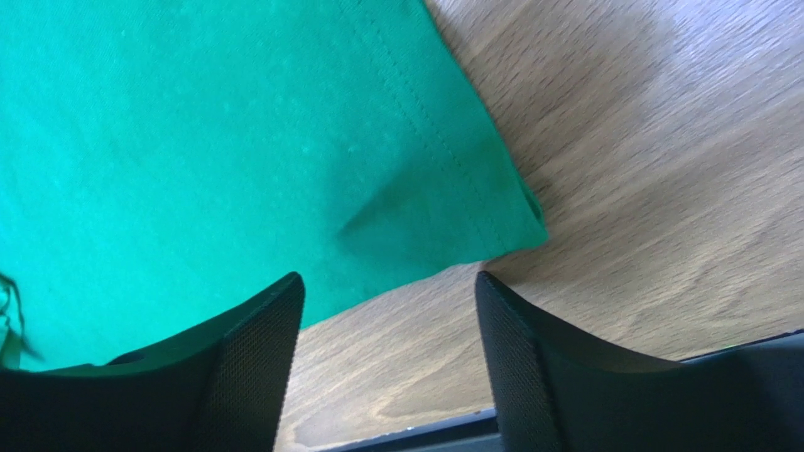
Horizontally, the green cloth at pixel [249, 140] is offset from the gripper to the left.
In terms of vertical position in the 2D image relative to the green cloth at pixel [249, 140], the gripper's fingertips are further down.
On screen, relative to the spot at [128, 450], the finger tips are higher.
